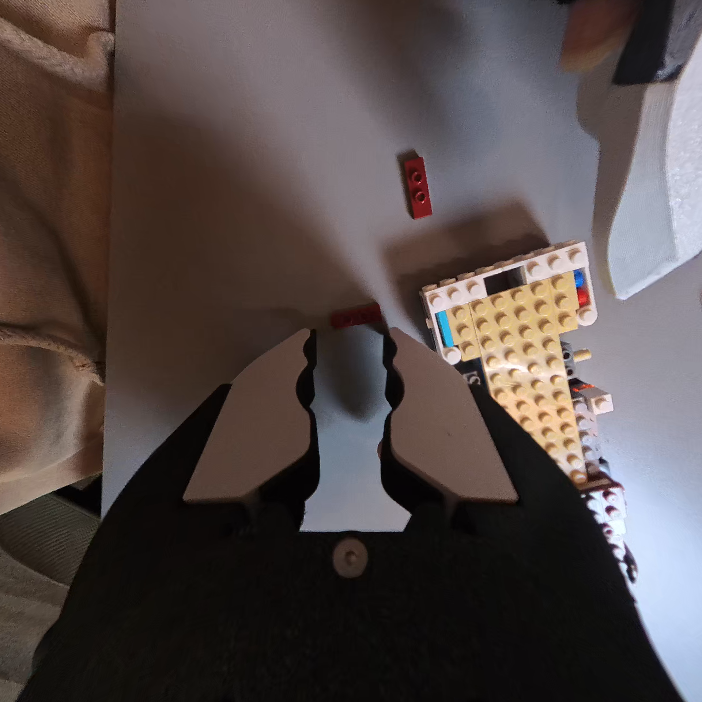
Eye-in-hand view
Query: What's the difference between how far the point at (687, 611) is and how far the point at (65, 162) is from the camera (meters)? No need to be exact.
Result: It's 0.04 m farther away.
Query: Depth reading at the point at (111, 216) (meters)? No need to be exact.
Result: Approximately 0.14 m.
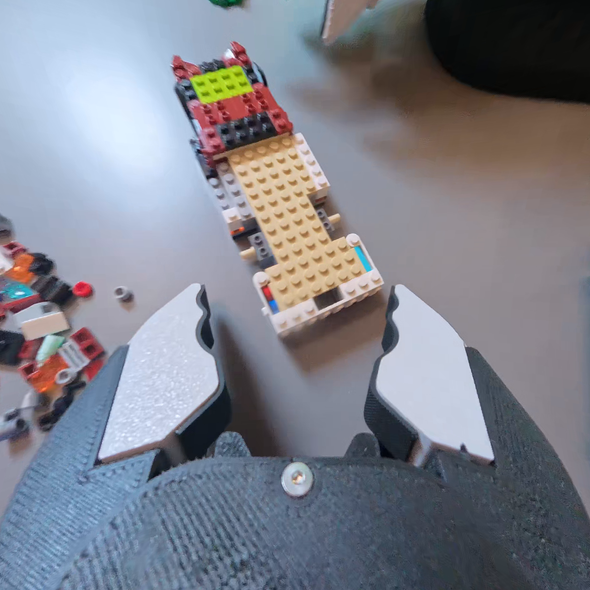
Query: Depth reading at the point at (401, 232) (meters)? No need to be exact.
Result: Approximately 0.17 m.
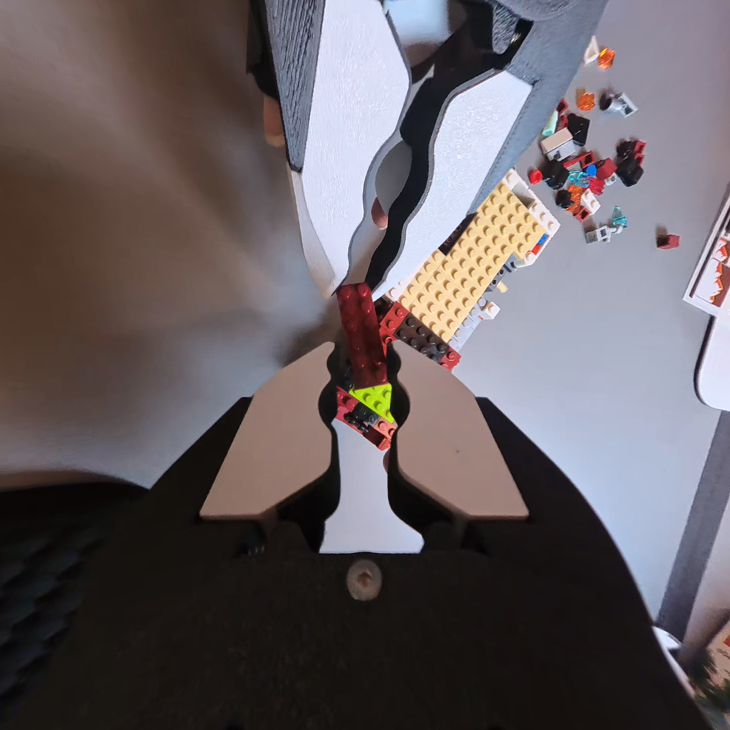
Query: Depth reading at the point at (495, 140) (meters)? No need to be exact.
Result: Approximately 0.10 m.
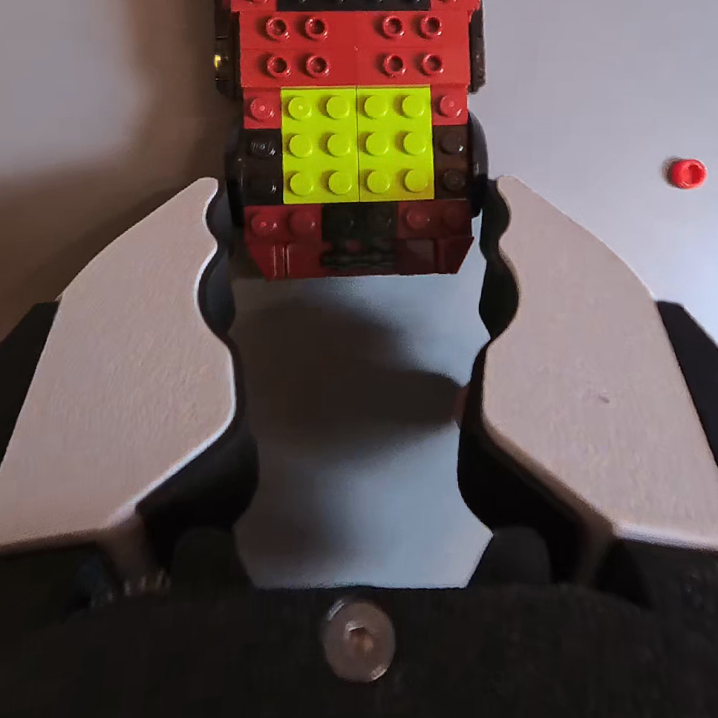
Query: Depth reading at the point at (108, 395) (meters)? No need to be exact.
Result: Approximately 0.08 m.
